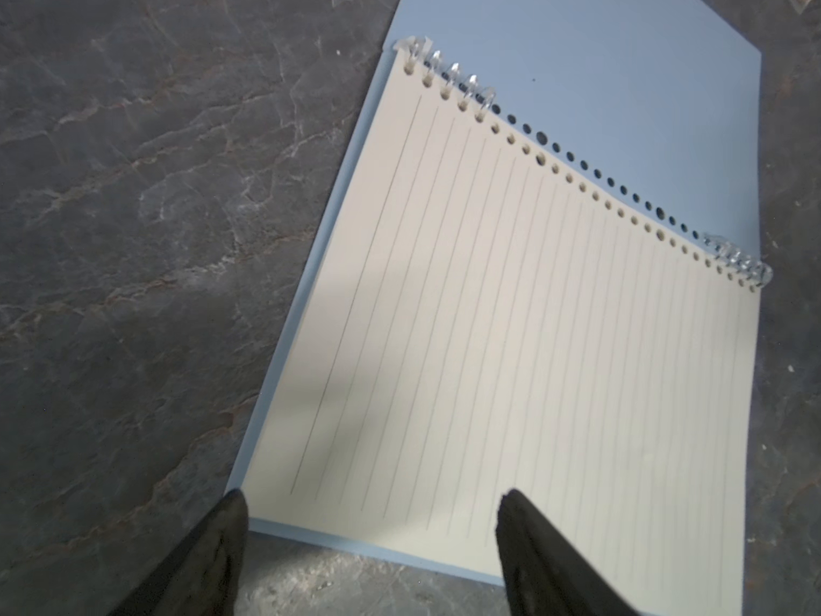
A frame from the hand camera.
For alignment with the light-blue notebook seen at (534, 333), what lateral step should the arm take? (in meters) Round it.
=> 0.07 m to the right to line up with the light-blue notebook seen at (534, 333).
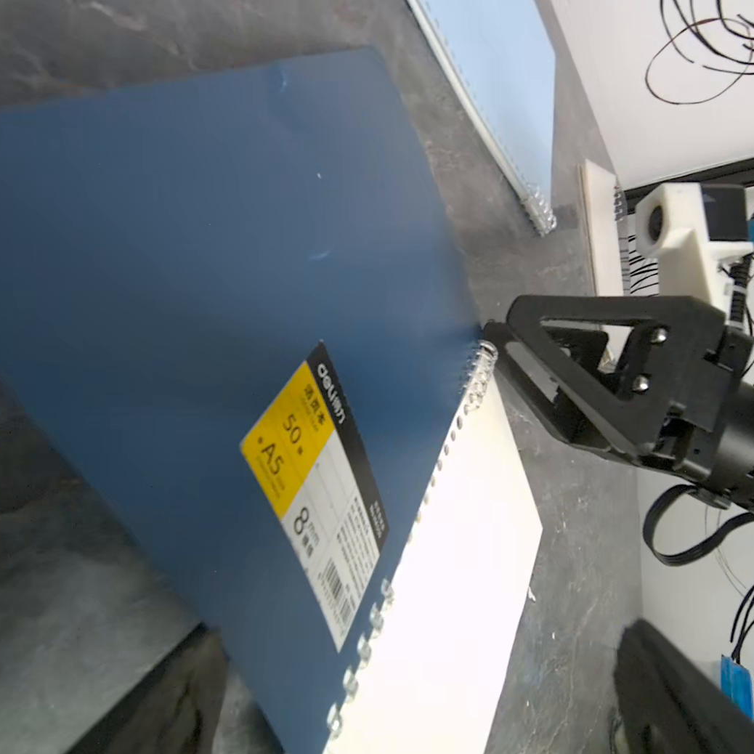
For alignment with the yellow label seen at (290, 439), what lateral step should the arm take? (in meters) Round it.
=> 0.04 m to the left to line up with the yellow label seen at (290, 439).
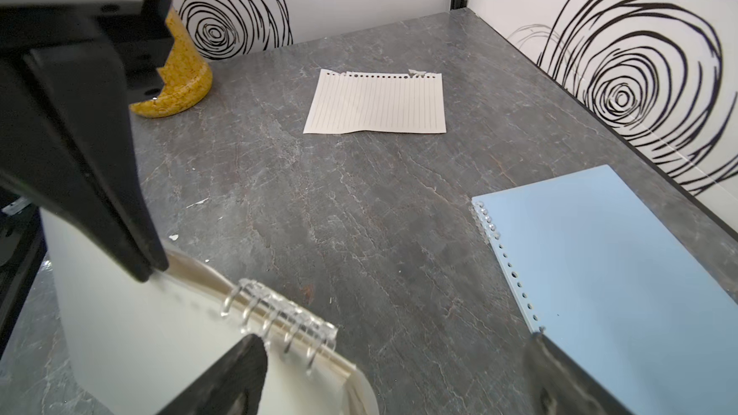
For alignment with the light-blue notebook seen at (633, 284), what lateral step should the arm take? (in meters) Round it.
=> 0.22 m to the right to line up with the light-blue notebook seen at (633, 284).
